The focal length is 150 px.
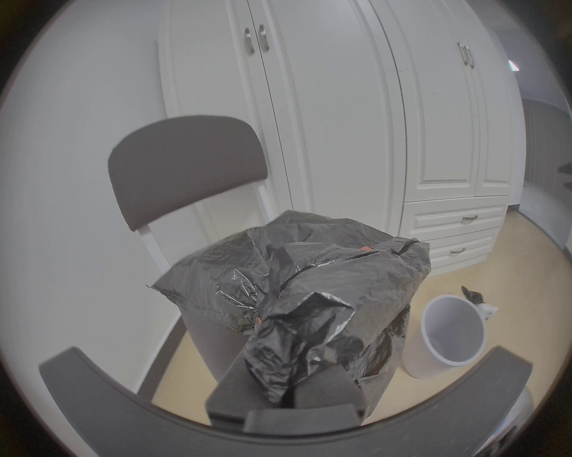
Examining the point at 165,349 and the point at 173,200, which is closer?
the point at 173,200

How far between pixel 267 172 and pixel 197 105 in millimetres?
354

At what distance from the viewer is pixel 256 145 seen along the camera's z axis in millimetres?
411

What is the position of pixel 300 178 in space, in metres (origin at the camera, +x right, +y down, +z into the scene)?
(0.050, -0.163, 0.481)

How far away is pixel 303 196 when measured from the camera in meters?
0.509

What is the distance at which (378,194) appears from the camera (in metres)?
0.465

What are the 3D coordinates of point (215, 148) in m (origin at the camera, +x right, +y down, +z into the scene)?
(-0.165, -0.194, 0.323)

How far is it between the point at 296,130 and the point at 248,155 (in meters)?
0.162

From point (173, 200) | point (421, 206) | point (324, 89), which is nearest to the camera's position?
point (173, 200)

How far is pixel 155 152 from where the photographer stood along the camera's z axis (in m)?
0.232

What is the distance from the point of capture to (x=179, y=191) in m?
0.277

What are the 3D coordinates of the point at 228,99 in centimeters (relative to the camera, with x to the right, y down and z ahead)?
(-17.7, -40.8, 37.9)

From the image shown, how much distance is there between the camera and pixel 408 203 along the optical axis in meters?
0.457

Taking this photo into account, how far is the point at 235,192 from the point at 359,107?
48.2 centimetres

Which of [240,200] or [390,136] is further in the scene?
[240,200]

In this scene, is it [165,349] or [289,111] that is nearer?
[289,111]

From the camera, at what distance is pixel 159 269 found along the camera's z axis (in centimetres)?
27.6

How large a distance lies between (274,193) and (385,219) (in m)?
0.412

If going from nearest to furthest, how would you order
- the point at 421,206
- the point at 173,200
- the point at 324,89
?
1. the point at 173,200
2. the point at 324,89
3. the point at 421,206

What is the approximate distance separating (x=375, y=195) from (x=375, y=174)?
72mm

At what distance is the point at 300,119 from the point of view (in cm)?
39.1

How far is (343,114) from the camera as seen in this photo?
365 millimetres

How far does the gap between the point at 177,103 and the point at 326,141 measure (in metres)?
0.553
